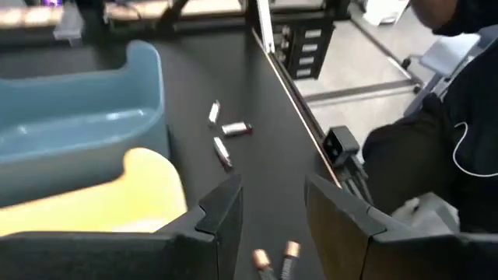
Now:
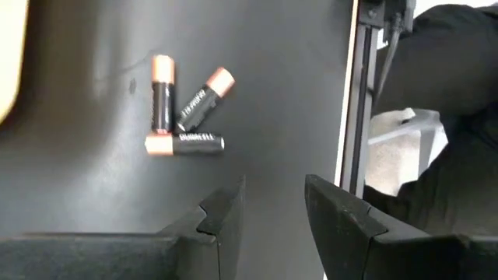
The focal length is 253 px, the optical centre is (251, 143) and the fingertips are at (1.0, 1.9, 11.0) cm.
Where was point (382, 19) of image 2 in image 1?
[350, 174]
